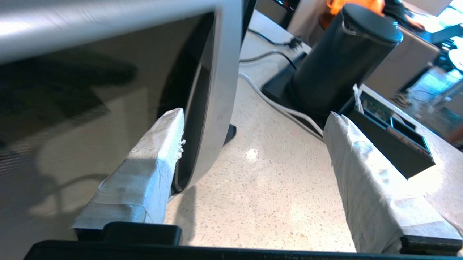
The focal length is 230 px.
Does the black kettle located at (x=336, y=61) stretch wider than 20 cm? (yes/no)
no

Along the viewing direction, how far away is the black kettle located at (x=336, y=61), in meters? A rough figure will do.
0.42 m

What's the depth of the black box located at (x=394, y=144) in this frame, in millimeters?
415 mm

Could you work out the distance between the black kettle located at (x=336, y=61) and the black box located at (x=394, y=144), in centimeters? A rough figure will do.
18 cm

